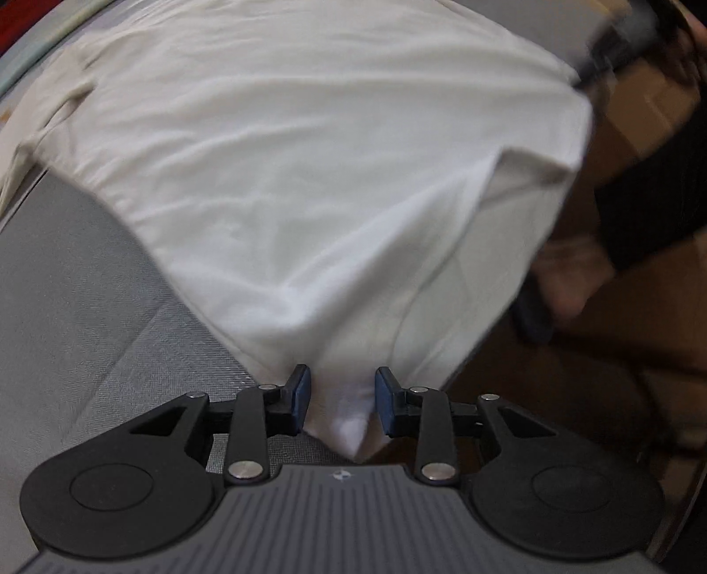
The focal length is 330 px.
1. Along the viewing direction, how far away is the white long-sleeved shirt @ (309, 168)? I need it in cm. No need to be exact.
20 cm
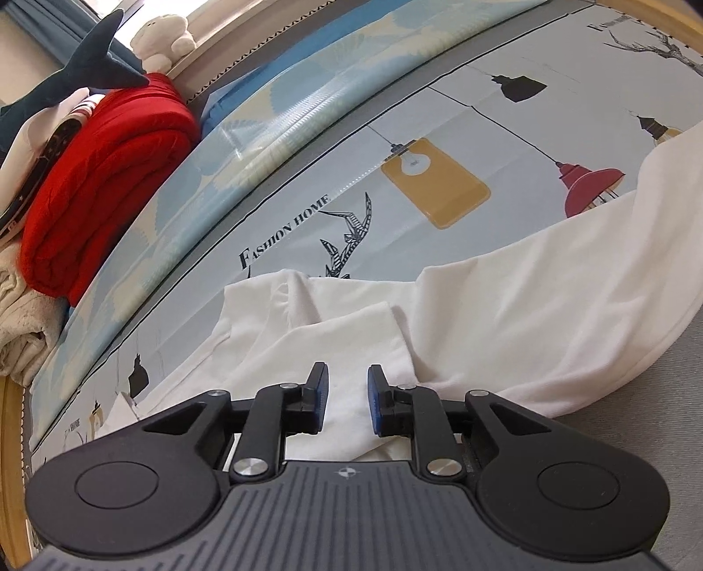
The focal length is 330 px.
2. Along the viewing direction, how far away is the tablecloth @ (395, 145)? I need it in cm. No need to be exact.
33 cm
